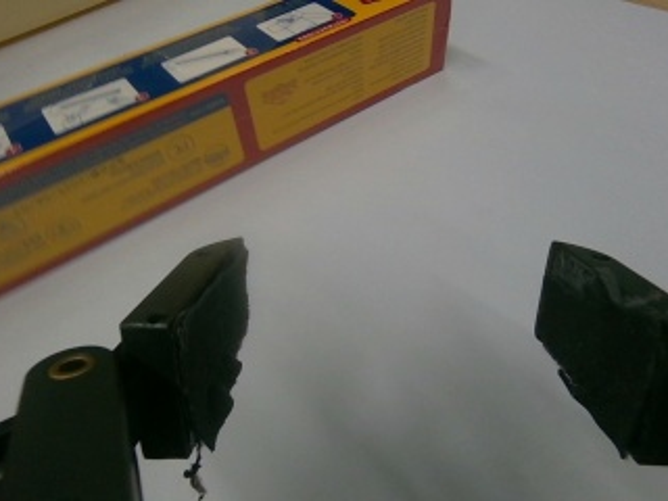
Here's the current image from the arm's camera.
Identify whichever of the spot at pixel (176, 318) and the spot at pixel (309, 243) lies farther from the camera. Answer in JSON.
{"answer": "spot at pixel (309, 243)"}
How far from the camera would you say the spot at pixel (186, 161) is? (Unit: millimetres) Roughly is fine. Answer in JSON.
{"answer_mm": 223}
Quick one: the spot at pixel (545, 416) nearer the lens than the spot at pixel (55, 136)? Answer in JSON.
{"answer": true}
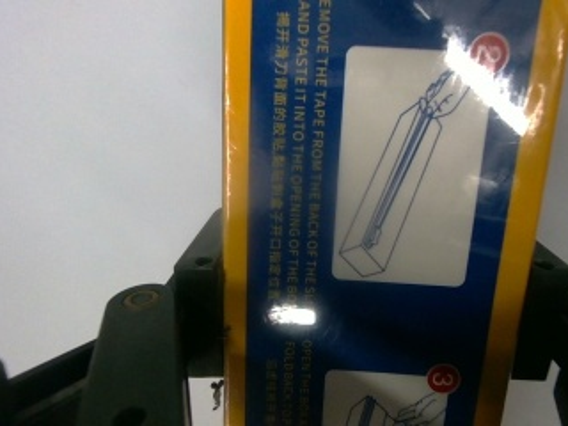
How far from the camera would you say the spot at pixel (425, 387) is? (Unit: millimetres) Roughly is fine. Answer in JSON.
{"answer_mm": 74}
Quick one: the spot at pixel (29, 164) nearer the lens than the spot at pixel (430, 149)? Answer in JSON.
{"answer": false}
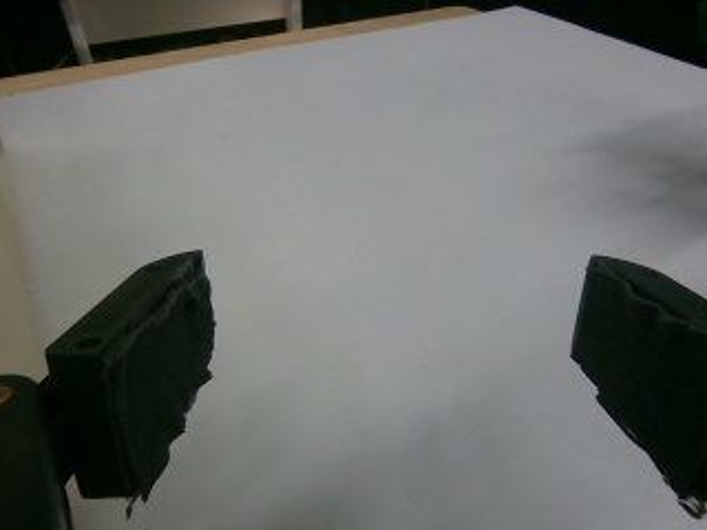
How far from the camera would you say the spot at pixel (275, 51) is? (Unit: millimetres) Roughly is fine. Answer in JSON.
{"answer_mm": 484}
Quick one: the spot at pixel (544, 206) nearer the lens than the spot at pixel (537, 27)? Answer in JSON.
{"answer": true}
